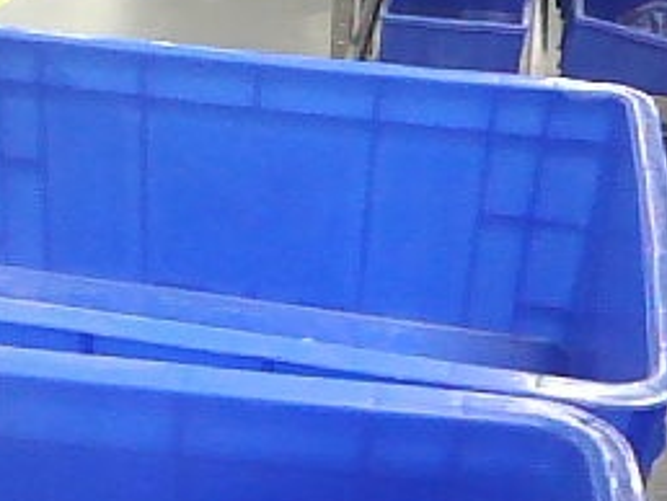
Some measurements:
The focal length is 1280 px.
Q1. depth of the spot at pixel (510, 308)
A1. 764 millimeters

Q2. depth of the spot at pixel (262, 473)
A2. 431 millimeters

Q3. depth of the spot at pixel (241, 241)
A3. 775 millimeters

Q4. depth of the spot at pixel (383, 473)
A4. 427 millimeters

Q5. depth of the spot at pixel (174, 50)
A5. 739 millimeters

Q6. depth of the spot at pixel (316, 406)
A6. 419 millimeters

